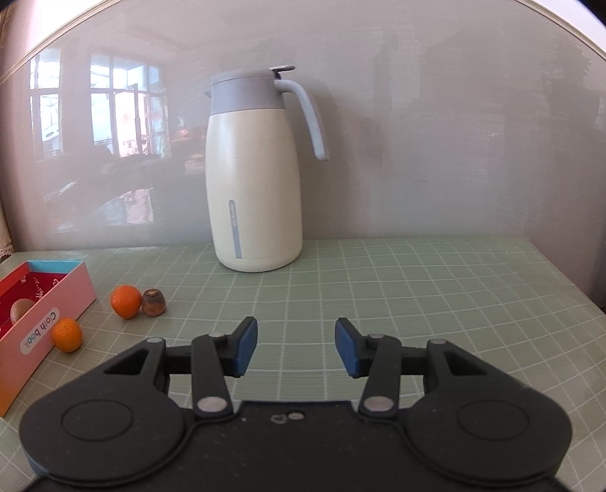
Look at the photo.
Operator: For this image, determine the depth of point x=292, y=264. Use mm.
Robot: 388
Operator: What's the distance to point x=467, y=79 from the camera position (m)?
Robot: 0.345
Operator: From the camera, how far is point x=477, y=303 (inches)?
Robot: 11.0
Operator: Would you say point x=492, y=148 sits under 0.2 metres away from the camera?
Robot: no
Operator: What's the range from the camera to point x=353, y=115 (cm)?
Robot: 39.6
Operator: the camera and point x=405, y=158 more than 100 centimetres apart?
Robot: no
